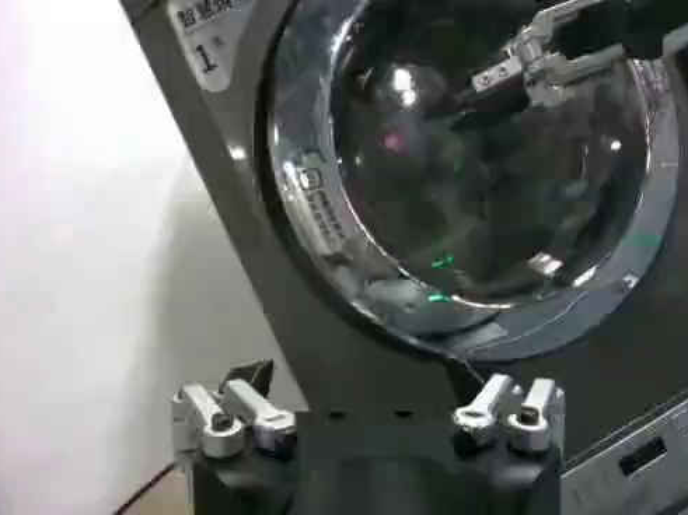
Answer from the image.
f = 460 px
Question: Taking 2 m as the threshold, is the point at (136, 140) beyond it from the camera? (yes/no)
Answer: No.

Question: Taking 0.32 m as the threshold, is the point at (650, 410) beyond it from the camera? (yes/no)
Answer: Yes.

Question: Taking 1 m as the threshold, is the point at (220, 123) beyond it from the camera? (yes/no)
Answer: No.

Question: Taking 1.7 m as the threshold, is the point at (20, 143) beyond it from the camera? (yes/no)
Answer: No.

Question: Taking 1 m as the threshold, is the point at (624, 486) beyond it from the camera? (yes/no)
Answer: No.

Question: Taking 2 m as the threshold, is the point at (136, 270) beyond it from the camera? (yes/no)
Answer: No.

